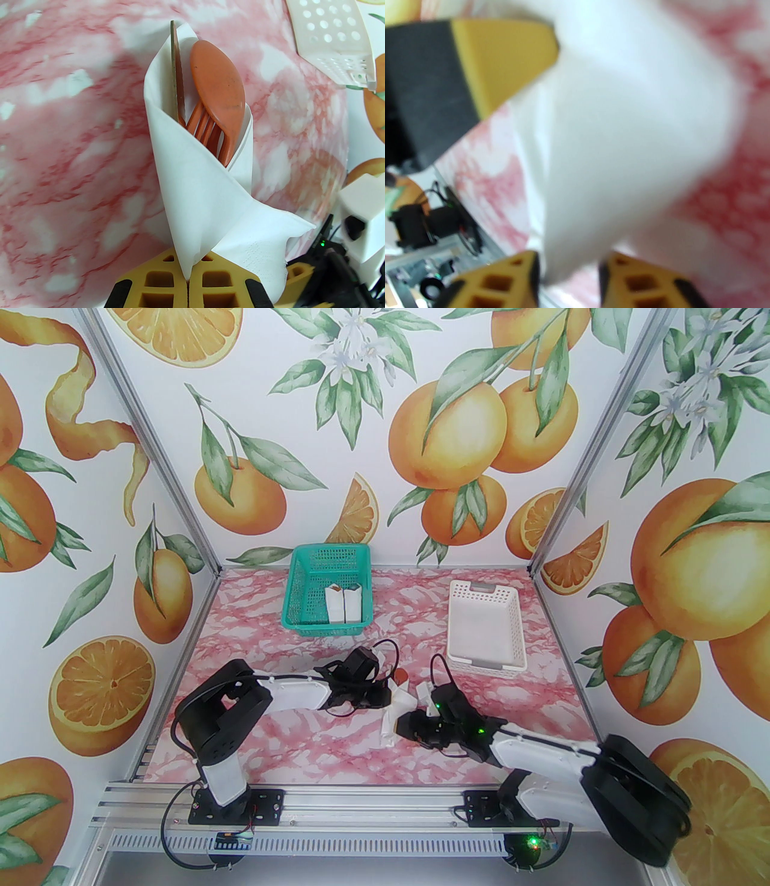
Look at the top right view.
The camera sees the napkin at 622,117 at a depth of 7.9 cm.
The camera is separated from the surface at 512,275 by 6.8 cm.
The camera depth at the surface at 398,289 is 63.3 cm.
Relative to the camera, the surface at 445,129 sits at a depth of 7.1 cm.
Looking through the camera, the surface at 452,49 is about 5.9 cm away.
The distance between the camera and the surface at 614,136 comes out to 8.3 cm.
